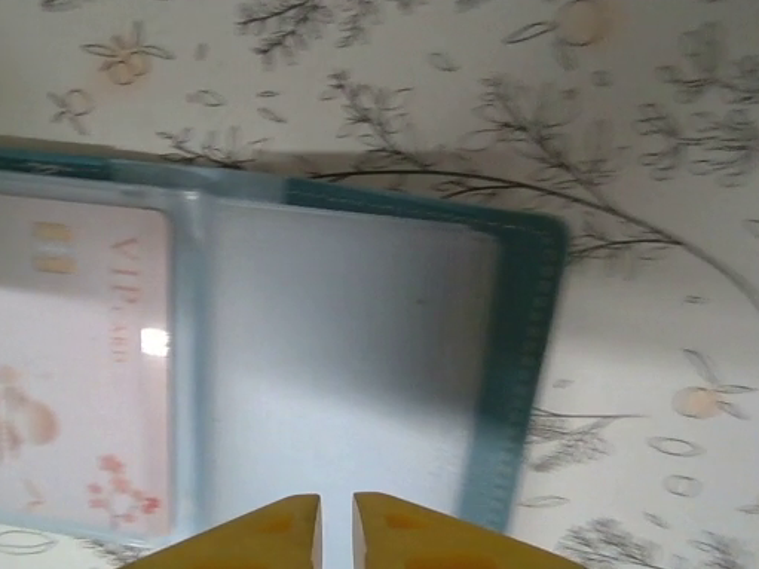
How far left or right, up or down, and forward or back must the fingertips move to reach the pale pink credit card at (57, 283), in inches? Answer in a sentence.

I can touch the pale pink credit card with my fingertips by moving 2.5 inches to the left, 0.7 inches up and 2.1 inches forward.

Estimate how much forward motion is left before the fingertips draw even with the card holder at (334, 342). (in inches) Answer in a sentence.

The remaining forward travel before the fingers are even with the card holder is 2.1 inches.

